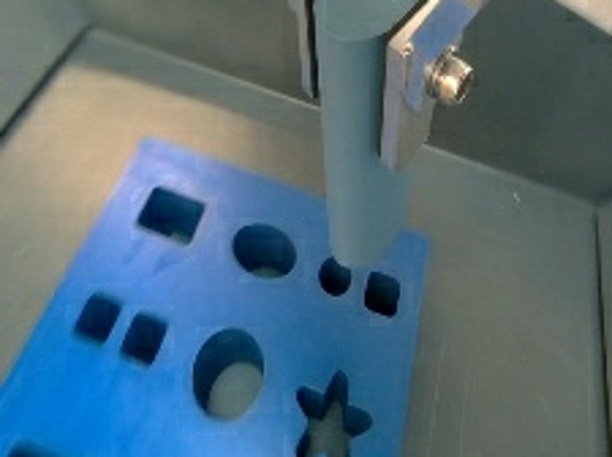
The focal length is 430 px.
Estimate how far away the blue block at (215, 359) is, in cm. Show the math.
Physical size ≈ 22.9 cm
Opposite edges: (33, 335), (405, 385)
Size in the image = √((405 − 33)² + (385 − 335)²) = 375 px
Distance = focal length × physical size ÷ size in the image = 430 × 22.9 ÷ 375 = 26.3 cm
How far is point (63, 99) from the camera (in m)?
0.41
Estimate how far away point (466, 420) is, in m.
0.30
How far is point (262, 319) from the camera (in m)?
0.27
